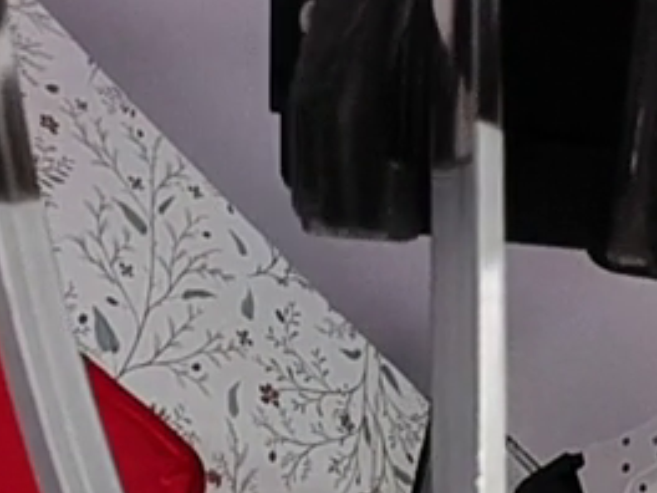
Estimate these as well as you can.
**What's the depth to the point at 138,232 (centimetres)? Roughly is fine.**
59

**As seen in the photo, which lies farther from the camera: the point at 272,464 or the point at 16,173?**
point at 272,464

**Depth of the point at 170,38 from the viewer (centimetres)? Roughly is fine.**
70

**How far back from the lens is the point at 242,359 (centimetres)? Roughly is fine.**
60

**Which one's further back, the point at 103,277 or the point at 110,431?**
point at 103,277

